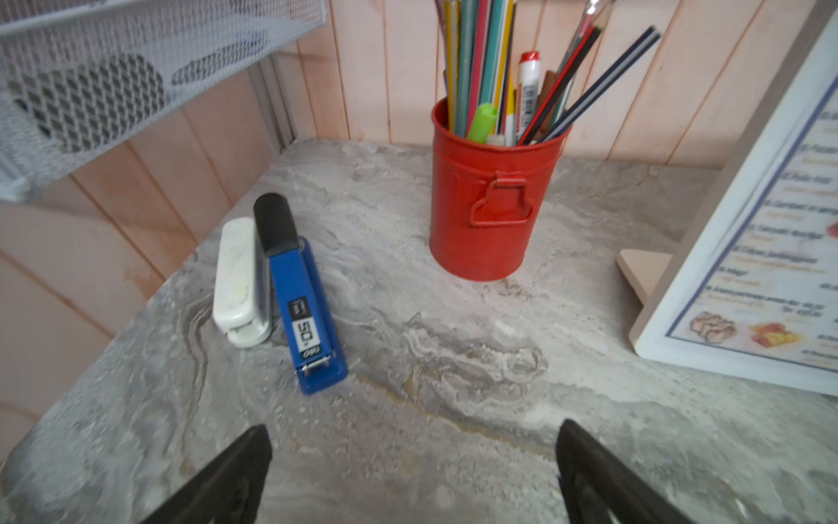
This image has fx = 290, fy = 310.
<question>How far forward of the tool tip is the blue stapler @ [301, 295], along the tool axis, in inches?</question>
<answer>4.2 in</answer>
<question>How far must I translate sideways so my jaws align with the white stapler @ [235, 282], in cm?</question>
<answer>Left: 12.7 cm</answer>
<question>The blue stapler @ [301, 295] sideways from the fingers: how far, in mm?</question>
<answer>Left: 74 mm</answer>
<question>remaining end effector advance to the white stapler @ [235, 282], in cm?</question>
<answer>12.2 cm</answer>
